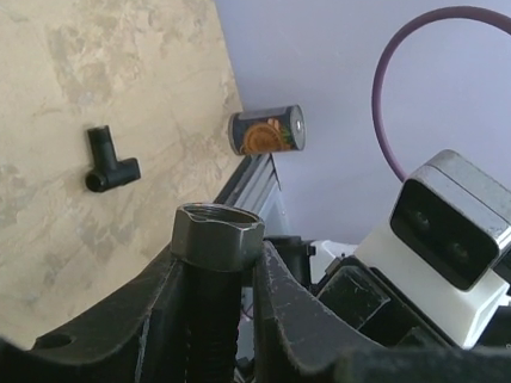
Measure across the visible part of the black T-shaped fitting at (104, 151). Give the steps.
Physical size ≈ 6.0 cm
Endpoints: (96, 128), (116, 187)
Size in the image = √((116 − 96)² + (187 − 128)²) = 62 px
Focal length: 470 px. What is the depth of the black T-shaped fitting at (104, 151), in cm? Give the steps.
Depth = focal length × physical size / size in the image = 470 × 6.0 / 62 = 45.5 cm
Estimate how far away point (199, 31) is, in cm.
69.5
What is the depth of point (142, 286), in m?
0.10
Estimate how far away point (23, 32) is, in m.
0.39
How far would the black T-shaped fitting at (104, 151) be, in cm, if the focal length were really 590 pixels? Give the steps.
Depth = focal length × physical size / size in the image = 590 × 6.0 / 62 = 57.1 cm
